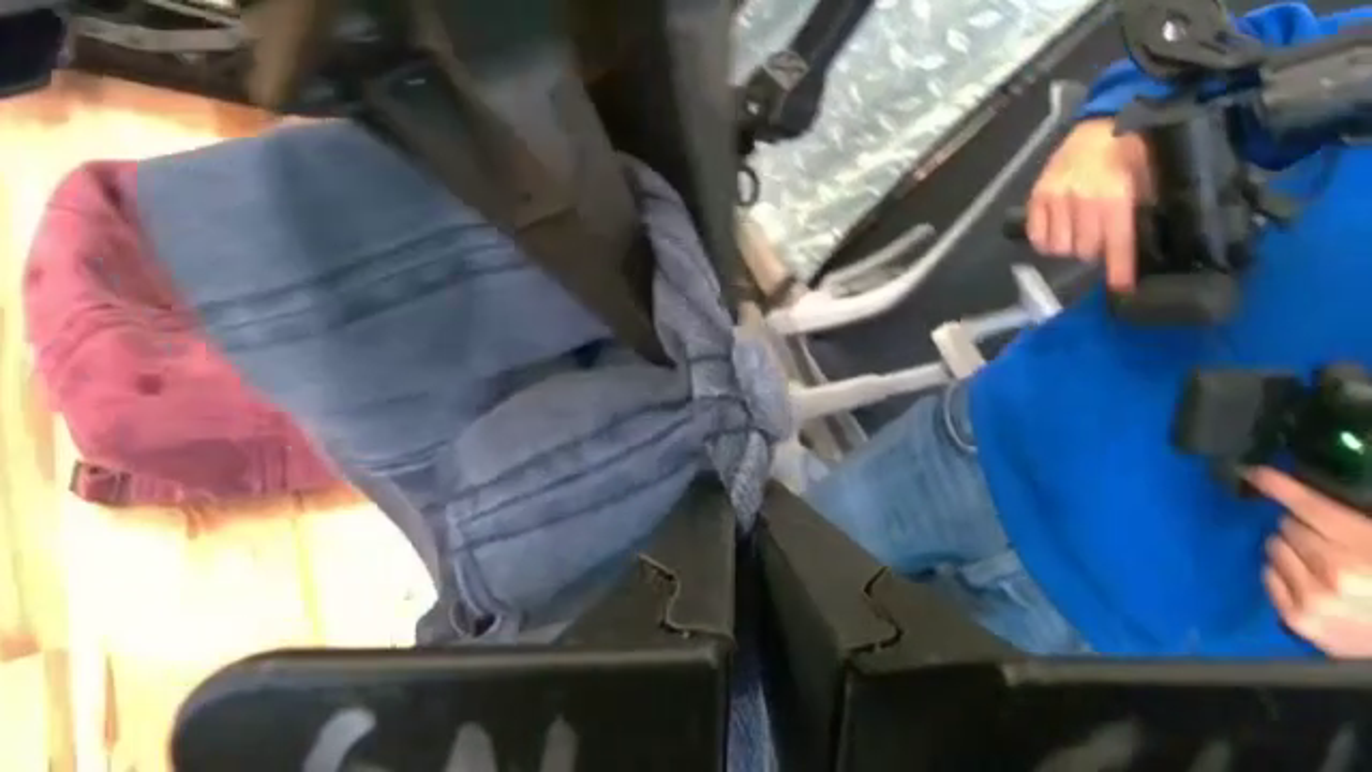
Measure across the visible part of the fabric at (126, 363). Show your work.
Actual size ≈ 14.2 cm
Opposite edges: (39, 228), (215, 500)
Apparent size = √((215 − 39)² + (500 − 228)²) = 324 px
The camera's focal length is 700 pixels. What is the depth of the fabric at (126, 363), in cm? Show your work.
Distance = focal length × actual size ÷ apparent size = 700 × 14.2 ÷ 324 = 30.7 cm
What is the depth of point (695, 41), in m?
0.116
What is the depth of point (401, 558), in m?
0.391
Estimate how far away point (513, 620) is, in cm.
12.2
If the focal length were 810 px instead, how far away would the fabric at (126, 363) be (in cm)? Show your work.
Distance = focal length × actual size ÷ apparent size = 810 × 14.2 ÷ 324 = 35.5 cm
